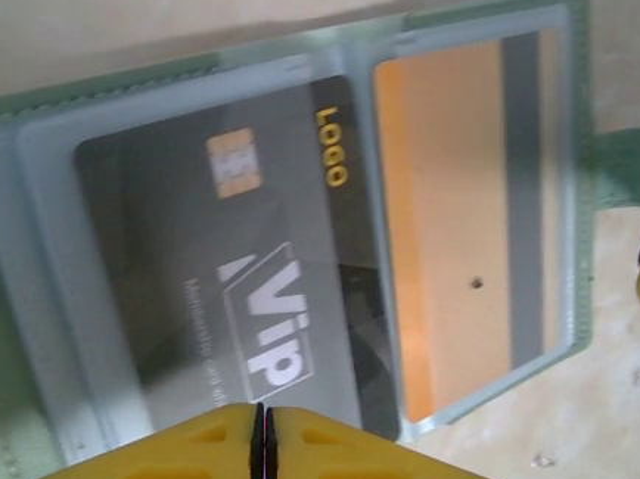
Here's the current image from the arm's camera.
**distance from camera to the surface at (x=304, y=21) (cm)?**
Depth: 11.3 cm.

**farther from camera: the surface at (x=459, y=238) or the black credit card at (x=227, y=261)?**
The surface at (x=459, y=238), I'd say.

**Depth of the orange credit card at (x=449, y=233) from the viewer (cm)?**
It's 13.9 cm away.

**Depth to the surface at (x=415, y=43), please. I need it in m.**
Roughly 0.128 m.

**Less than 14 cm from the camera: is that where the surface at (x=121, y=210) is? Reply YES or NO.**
YES

